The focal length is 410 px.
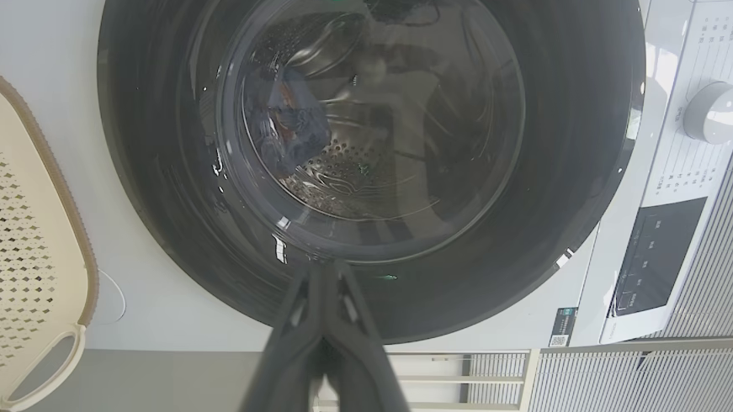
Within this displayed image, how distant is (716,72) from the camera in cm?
39.2

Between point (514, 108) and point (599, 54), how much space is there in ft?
0.260

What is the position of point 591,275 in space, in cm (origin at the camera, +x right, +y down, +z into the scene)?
(25.8, 8.1, 47.9)

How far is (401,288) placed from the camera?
1.478 feet

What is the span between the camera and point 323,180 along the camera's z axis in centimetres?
46.7

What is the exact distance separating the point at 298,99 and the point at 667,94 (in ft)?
1.149

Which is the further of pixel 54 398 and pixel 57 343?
pixel 54 398

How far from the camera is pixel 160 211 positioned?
406 mm

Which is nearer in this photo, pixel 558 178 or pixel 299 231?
pixel 558 178

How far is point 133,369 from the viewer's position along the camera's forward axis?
70.1 cm

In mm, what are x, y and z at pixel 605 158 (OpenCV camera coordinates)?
(205, -40, 365)

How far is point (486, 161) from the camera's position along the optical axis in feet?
1.371

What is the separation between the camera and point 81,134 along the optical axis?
401 millimetres

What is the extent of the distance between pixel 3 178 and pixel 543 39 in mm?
534

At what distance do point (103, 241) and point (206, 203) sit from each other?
166 millimetres

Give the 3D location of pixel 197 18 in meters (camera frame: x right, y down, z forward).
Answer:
(-0.139, -0.155, 0.333)

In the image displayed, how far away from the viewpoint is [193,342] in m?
0.530

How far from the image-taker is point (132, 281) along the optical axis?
488 mm

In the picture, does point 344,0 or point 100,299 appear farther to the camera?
point 100,299

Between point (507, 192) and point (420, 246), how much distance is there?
0.109 meters

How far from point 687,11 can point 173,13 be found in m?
0.429
